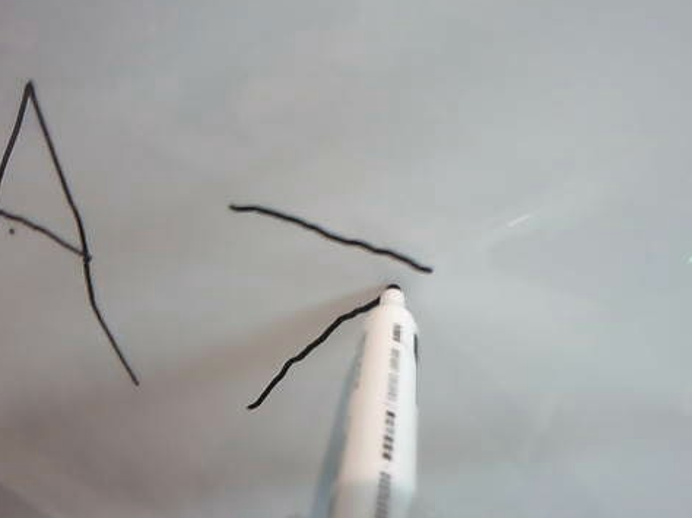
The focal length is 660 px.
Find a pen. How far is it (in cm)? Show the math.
Location: (374, 488)
Opposite edges: (341, 459), (415, 468)
Size in the image = sqrt((415 - 341)^2 + (468 - 459)^2) = 75 px
True size: about 1.3 cm
Distance = focal length * true size / size in the image = 660 * 1.3 / 75 = 11.4 cm
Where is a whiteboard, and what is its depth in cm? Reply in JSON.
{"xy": [618, 134], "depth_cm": 15.0}
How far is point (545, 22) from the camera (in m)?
0.146
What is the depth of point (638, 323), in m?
0.166
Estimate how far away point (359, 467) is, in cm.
11.2
